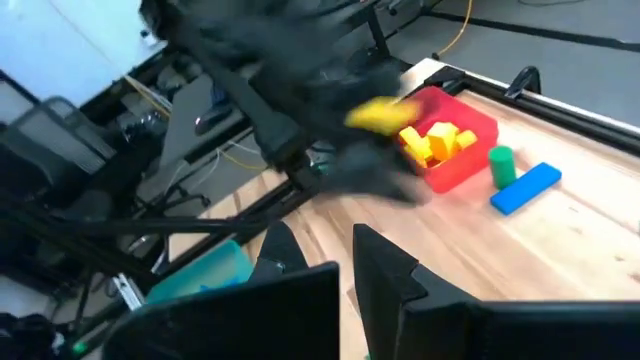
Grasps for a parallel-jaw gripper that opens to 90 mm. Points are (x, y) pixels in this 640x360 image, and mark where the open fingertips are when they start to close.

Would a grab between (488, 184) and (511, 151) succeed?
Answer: Yes

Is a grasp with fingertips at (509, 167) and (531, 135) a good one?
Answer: No

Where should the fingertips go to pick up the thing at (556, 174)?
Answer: [[480, 176], [527, 169]]

